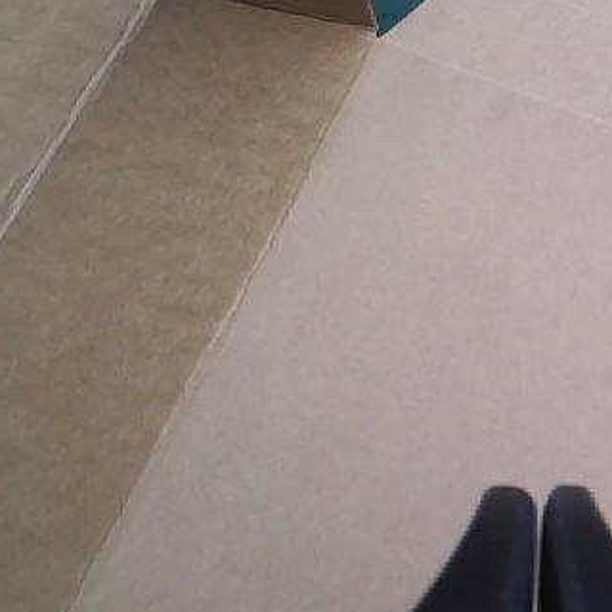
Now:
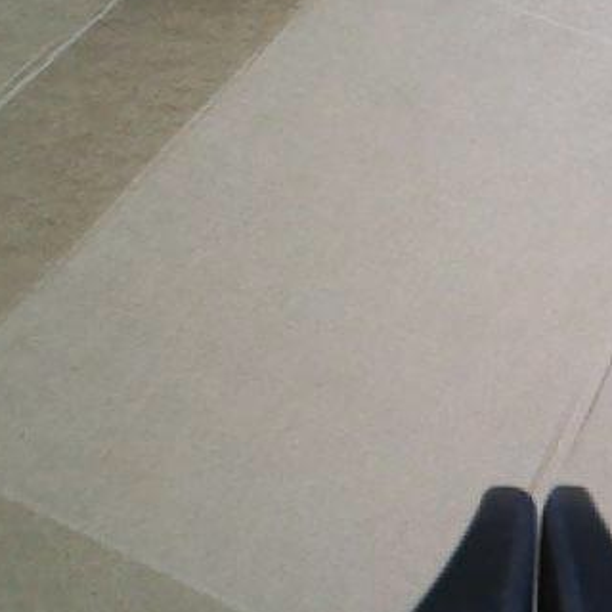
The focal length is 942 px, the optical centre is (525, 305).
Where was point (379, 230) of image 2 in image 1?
[450, 486]
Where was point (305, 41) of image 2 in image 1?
[335, 186]
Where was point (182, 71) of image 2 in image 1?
[191, 243]
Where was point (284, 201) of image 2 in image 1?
[334, 446]
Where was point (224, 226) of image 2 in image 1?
[267, 488]
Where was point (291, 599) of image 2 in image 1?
out of view
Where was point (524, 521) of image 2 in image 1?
on the gripper
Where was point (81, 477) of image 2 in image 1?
out of view
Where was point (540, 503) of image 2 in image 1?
on the gripper
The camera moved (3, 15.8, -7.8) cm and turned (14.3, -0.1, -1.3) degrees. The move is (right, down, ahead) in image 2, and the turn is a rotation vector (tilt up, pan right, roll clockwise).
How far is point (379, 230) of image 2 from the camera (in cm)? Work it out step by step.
Match in image 1: (450, 486)
Lens distortion: small
Corrected for the turn = (450, 486) rotated by (-14.3, 0.1, 1.3) degrees = (438, 746)
Parallax in y = 746 - 230 = 516 px
Pixels from centre = 746 - 305 = 441 px
Depth = (focal length * move down - pixels from centre * move ahead) / parallax = (942 * 15.8 - 441 * (-7.8)) / 516 = (14883.6 - (-3439.8)) / 516 = 18323.4 / 516 = 35.5 cm
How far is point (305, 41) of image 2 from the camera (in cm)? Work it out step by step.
Match in image 1: (335, 186)
Lens distortion: small
Corrected for the turn = (335, 186) rotated by (-14.3, 0.1, 1.3) degrees = (337, 418)
Parallax in y = 418 - 41 = 377 px
Pixels from centre = 418 - 305 = 113 px
Depth = (focal length * move down - pixels from centre * move ahead) / parallax = (942 * 15.8 - 113 * (-7.8)) / 377 = (14883.6 - (-881.4)) / 377 = 15765 / 377 = 41.8 cm
